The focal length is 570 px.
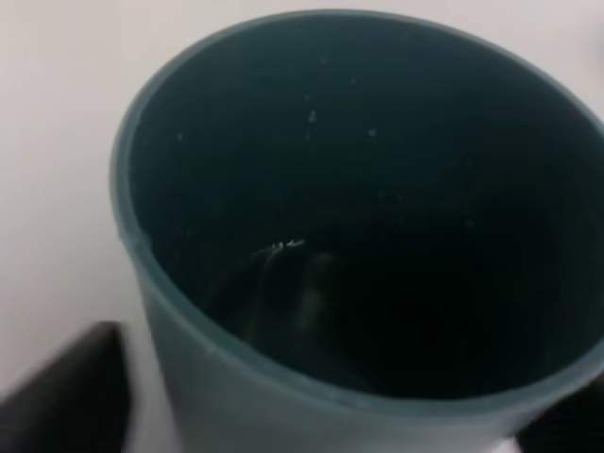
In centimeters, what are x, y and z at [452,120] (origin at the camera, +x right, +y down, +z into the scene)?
(3.0, -2.1, 11.1)

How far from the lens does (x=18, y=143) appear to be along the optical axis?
0.18m

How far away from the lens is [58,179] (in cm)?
17.1

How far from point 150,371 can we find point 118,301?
0.069ft

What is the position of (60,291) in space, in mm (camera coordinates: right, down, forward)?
(-62, 16, 149)

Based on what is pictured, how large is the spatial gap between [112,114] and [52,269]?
62 millimetres

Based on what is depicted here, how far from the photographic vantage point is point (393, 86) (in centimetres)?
11.1

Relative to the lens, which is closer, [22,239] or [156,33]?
[22,239]

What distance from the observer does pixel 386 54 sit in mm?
107

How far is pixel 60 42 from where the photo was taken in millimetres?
209

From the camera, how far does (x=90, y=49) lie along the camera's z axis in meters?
0.21

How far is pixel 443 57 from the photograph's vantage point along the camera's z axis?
0.340 feet

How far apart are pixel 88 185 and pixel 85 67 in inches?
2.24

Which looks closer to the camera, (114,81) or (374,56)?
(374,56)

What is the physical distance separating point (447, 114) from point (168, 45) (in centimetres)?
14.3

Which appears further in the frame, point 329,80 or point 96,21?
point 96,21

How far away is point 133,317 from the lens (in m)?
0.15

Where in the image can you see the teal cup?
(359, 217)
